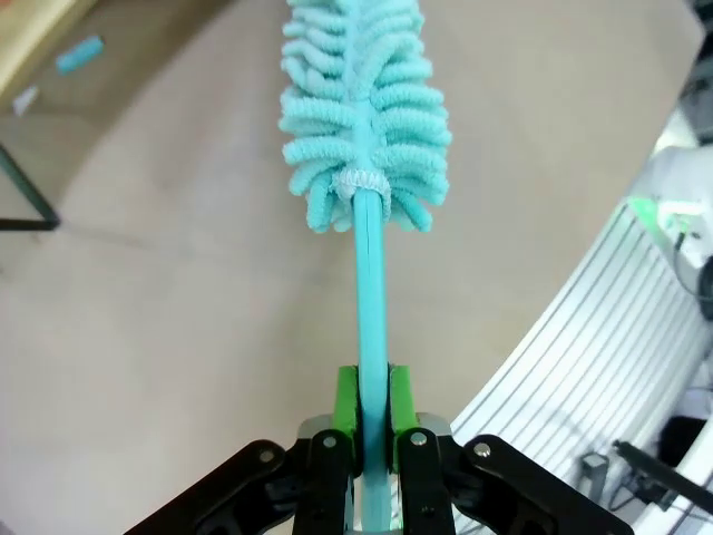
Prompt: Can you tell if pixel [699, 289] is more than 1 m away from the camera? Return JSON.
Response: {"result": false}

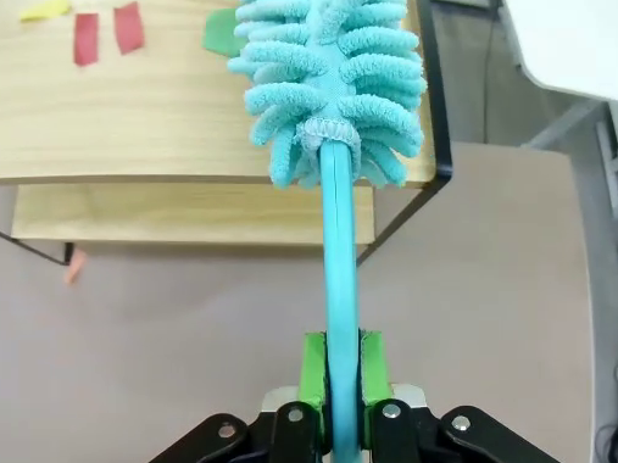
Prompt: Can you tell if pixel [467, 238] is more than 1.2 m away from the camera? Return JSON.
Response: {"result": false}

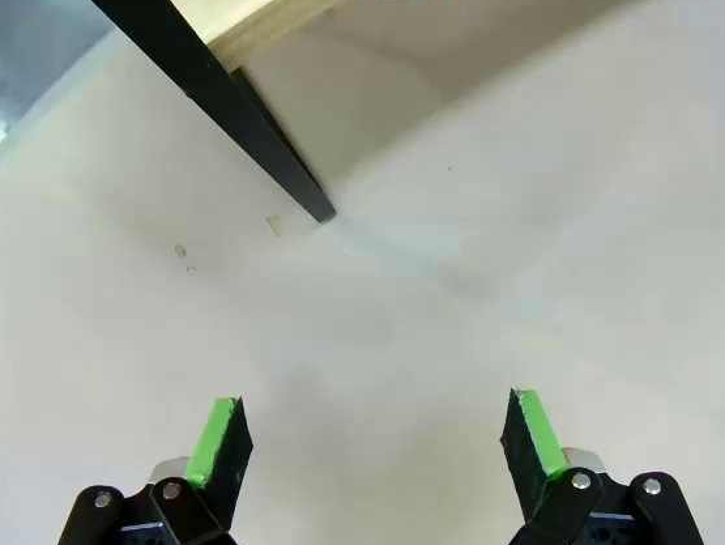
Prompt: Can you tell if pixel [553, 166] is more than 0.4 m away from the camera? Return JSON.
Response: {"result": false}

